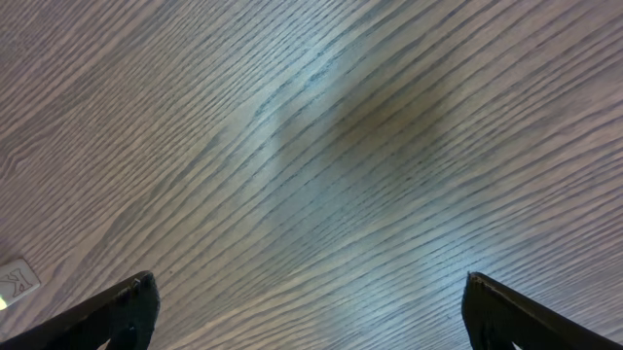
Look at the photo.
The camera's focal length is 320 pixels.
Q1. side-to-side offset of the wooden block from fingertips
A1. left: 252 mm

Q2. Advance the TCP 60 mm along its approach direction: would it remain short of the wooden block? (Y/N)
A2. Y

